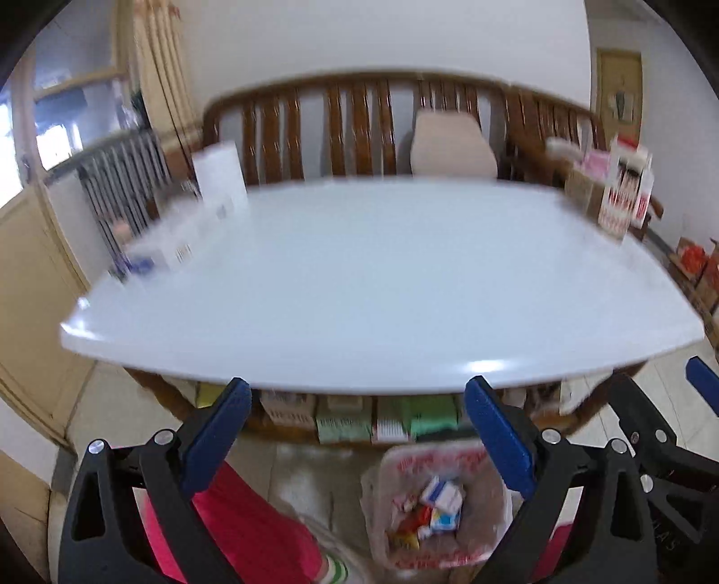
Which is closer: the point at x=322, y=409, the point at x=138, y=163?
The point at x=322, y=409 is in front.

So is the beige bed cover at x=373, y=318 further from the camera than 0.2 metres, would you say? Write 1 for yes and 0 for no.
The camera can't see the beige bed cover from here.

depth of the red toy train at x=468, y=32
This image doesn't seem to have a red toy train in it.

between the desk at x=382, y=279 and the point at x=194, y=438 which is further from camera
It's the desk at x=382, y=279.

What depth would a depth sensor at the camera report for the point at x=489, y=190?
The camera is 0.490 metres from the point at x=489, y=190.

